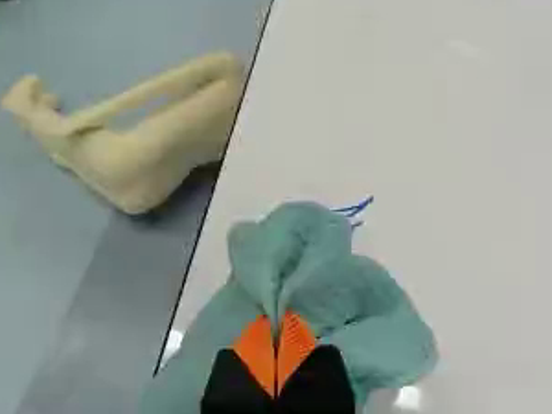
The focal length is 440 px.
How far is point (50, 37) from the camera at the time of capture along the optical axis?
5.859 feet

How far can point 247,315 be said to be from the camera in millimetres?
198

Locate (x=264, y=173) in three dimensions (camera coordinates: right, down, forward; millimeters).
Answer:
(-10, -26, 370)

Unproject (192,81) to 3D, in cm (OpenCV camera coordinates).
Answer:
(-21.2, -31.2, 115.5)

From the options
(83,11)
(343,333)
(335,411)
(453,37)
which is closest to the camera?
(335,411)

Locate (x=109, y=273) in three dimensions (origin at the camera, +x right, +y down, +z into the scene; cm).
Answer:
(-45.9, 18.5, 119.5)

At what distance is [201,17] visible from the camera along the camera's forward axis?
1739 mm

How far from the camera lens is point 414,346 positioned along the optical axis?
19.1 centimetres

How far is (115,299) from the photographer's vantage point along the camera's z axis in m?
1.154

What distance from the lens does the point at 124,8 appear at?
1.829 metres

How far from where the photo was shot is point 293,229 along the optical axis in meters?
0.216

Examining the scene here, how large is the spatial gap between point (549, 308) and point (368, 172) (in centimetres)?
16.3

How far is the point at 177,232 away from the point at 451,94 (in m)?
0.959

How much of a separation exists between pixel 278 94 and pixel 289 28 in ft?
0.298

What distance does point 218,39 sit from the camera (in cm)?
165.8

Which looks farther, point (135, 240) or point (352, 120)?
point (135, 240)

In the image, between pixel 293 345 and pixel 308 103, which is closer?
pixel 293 345

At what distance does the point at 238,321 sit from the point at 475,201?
0.232 m

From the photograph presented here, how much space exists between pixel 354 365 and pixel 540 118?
1.019 feet

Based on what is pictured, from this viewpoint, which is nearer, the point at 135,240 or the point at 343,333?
the point at 343,333

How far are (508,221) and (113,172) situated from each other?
945 millimetres

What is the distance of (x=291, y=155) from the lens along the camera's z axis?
1.244 ft

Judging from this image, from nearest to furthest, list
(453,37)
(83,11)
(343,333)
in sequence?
(343,333) → (453,37) → (83,11)
